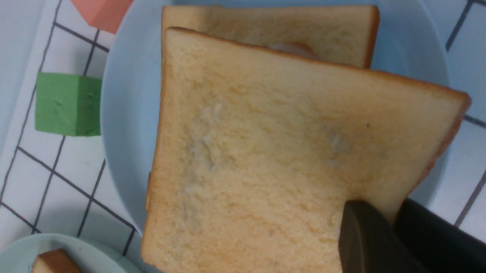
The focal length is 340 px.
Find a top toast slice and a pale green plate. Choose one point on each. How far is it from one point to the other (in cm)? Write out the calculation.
Top toast slice: at (265, 151), depth ≈ 11.6 cm
Pale green plate: at (106, 258), depth ≈ 23.0 cm
Gap in the image plane ≈ 12.5 cm
Depth gap = 23.0 - 11.6 = 11.4 cm
Total distance = √(gap in the image plane² + depth gap²) = √(12.5² + 11.4²) = 16.9 cm
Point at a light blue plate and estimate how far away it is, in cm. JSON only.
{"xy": [125, 113], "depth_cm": 22.1}
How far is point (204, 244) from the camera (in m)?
0.129
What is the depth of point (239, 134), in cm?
11.9
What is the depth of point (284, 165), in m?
0.115
